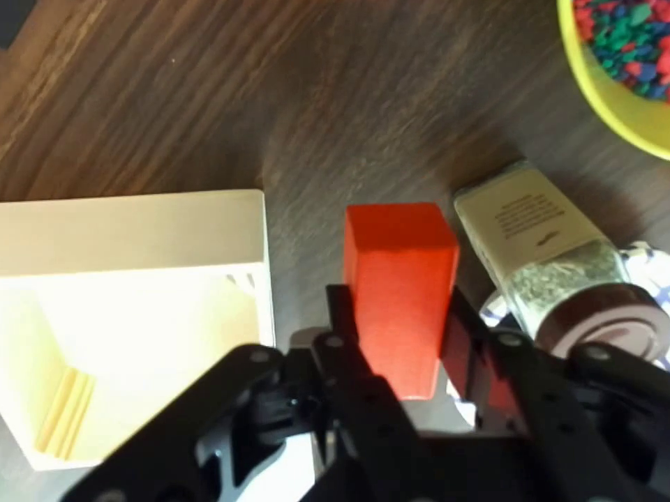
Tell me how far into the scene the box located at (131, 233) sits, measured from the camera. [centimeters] Estimated at 22 cm.
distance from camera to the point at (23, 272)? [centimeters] Close to 19 cm.
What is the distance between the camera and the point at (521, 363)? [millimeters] I'd say 118 mm.
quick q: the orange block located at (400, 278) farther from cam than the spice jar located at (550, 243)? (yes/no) No.
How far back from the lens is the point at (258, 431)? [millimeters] 117 mm from the camera.
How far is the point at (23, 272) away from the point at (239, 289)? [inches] Close to 4 in.
